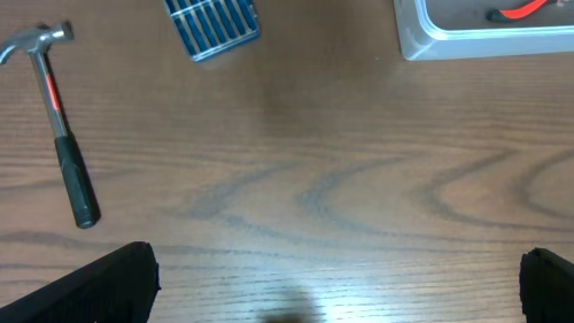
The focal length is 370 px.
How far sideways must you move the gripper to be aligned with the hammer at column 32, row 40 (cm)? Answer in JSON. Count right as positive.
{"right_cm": -27.5}
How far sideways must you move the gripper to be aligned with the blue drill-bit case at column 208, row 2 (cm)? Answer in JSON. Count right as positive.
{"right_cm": -12.3}
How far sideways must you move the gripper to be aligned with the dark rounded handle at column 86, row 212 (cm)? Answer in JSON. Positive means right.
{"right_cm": -21.7}
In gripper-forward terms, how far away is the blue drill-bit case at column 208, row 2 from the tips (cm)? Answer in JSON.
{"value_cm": 29.3}
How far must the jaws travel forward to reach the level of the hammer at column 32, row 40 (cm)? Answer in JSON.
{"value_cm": 26.1}
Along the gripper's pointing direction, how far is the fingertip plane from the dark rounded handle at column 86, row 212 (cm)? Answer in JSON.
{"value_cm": 18.3}
